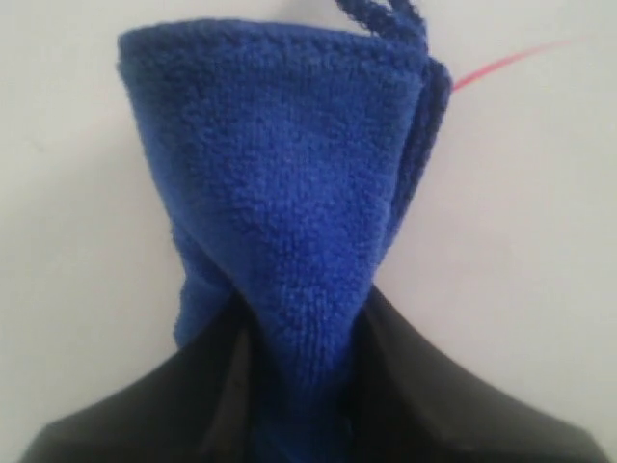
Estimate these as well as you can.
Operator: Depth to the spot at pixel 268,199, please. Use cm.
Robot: 8.8 cm
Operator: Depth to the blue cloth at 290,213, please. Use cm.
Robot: 8.9 cm
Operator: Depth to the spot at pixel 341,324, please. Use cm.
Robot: 9.7 cm
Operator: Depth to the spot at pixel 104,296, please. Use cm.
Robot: 15.0 cm
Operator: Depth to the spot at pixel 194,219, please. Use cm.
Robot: 9.5 cm
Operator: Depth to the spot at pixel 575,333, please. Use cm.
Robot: 13.9 cm
